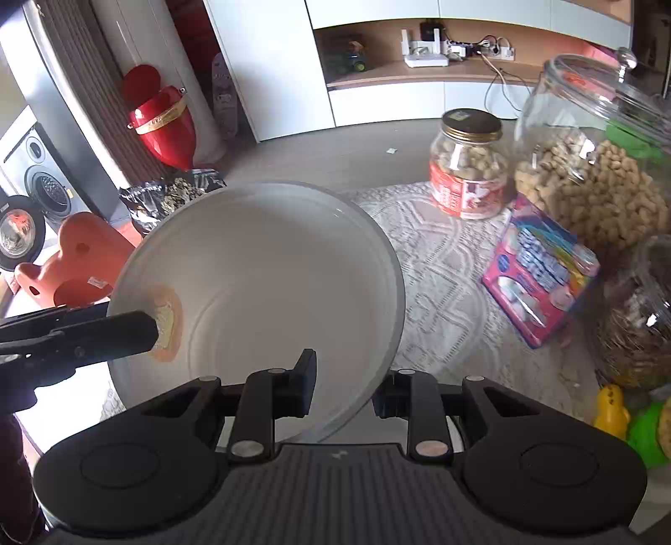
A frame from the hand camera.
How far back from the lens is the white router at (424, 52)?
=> Approximately 1.344 metres.
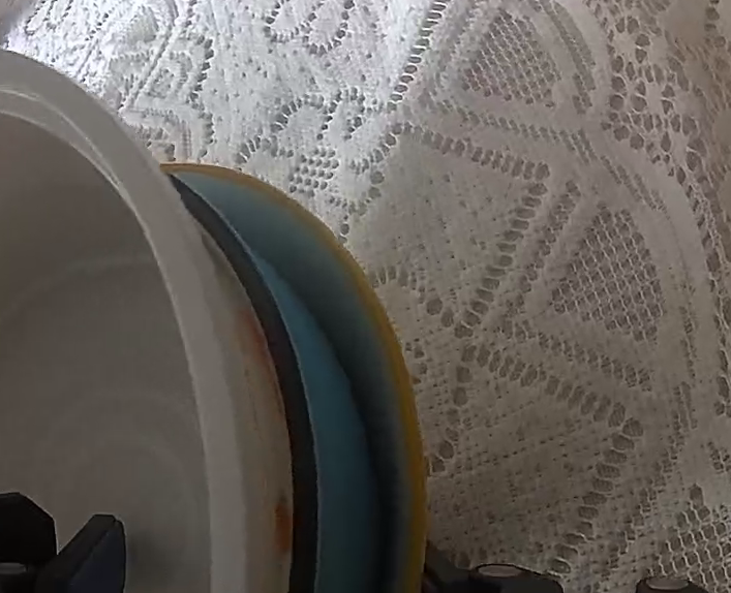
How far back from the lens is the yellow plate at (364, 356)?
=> Approximately 0.108 metres.
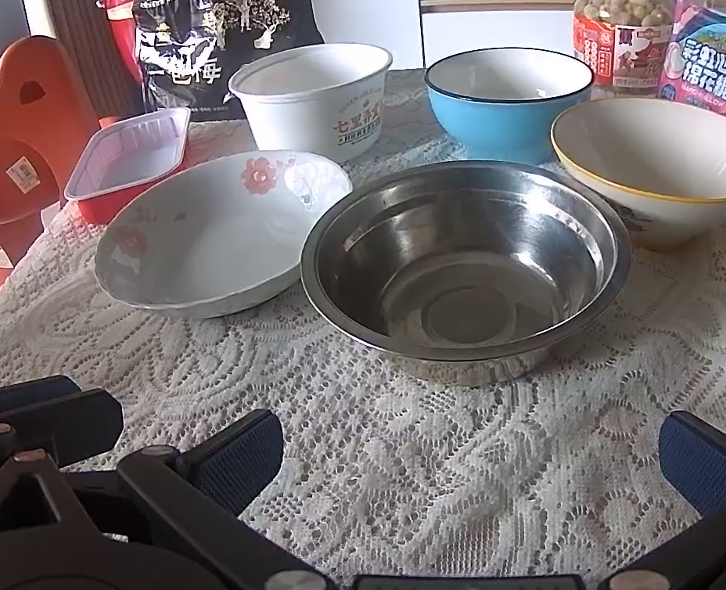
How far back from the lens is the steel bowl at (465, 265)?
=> Approximately 0.368 metres.
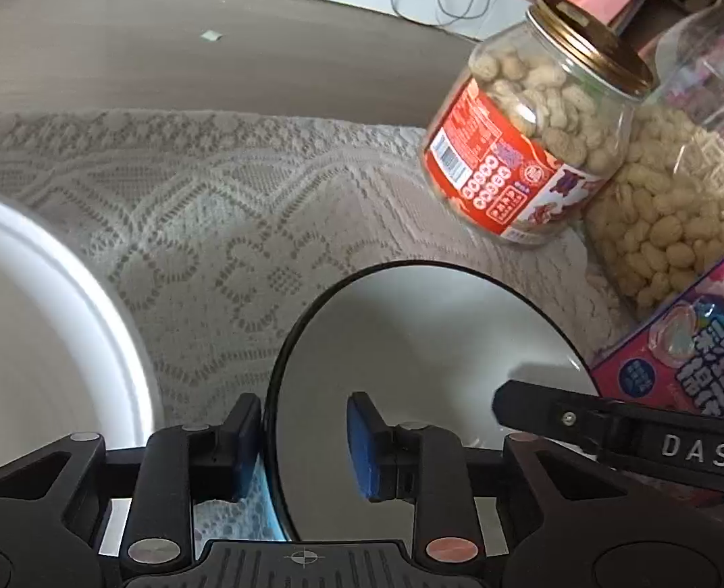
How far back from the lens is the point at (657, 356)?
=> Approximately 0.241 metres.
